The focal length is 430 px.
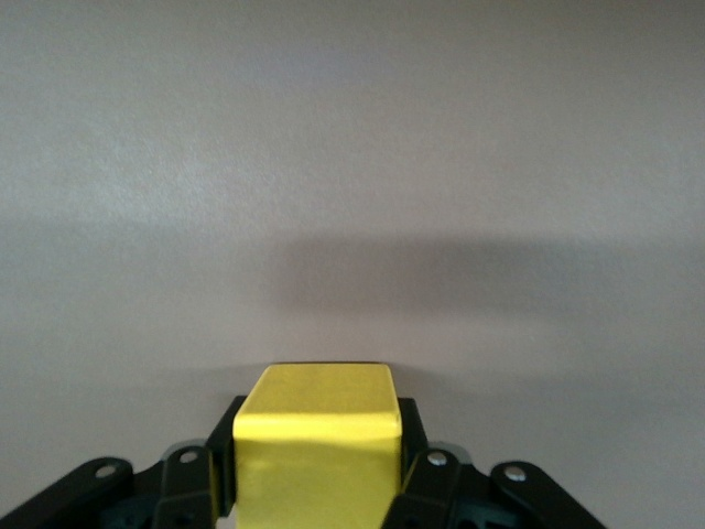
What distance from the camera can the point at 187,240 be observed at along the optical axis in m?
0.163

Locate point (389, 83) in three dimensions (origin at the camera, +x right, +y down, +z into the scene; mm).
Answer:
(13, -68, 157)

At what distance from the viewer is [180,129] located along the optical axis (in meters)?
0.159

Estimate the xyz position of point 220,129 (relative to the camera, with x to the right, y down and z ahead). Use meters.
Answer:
(-0.050, -0.051, 0.159)

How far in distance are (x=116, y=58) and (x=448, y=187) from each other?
0.132m

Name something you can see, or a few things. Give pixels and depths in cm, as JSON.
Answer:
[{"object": "yellow block", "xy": [316, 441], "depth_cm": 12.4}]

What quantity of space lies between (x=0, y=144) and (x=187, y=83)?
0.075 meters

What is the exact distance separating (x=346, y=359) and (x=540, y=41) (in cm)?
14.1

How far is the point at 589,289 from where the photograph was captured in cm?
16.6

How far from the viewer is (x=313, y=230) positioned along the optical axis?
16.3 centimetres

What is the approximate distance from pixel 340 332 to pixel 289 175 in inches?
2.49

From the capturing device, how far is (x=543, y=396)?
17.1cm

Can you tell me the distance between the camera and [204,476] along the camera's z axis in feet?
0.361

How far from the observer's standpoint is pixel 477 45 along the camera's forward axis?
156 mm

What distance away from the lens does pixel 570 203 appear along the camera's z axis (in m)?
0.163
